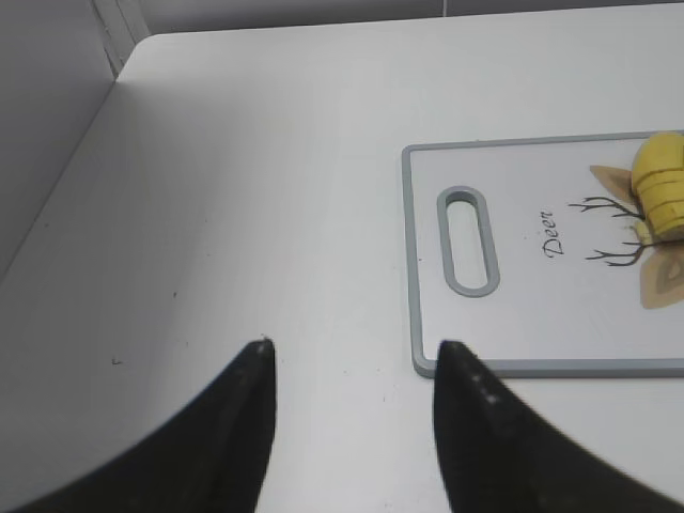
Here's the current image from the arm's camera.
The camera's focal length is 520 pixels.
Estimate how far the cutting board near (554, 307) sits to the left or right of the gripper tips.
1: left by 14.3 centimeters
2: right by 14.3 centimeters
2: right by 14.3 centimeters
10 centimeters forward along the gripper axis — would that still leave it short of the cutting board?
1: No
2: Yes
2: Yes
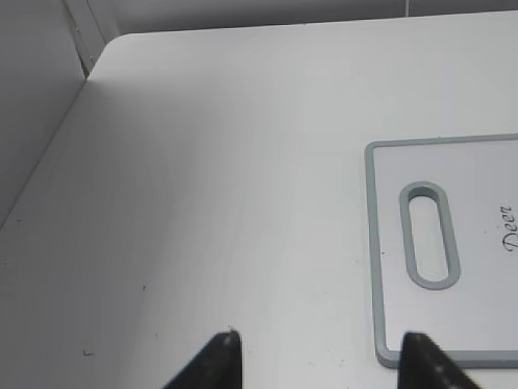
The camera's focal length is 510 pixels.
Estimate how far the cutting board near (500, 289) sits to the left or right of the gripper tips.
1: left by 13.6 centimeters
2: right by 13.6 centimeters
2: right by 13.6 centimeters
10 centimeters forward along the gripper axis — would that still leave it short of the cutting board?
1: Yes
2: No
1: Yes
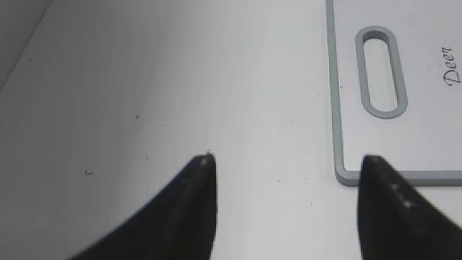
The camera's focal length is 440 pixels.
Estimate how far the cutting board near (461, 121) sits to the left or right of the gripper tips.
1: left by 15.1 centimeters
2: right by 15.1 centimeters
2: right by 15.1 centimeters
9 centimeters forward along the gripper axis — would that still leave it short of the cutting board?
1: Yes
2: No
1: Yes
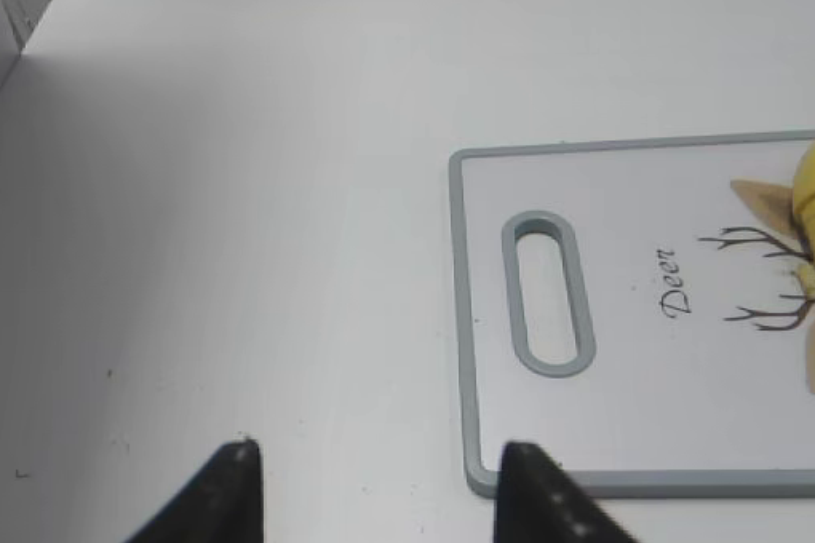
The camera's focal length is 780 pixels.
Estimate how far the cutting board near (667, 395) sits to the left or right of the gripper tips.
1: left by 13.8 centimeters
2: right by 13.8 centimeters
2: right by 13.8 centimeters
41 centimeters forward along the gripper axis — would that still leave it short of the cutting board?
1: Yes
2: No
2: No
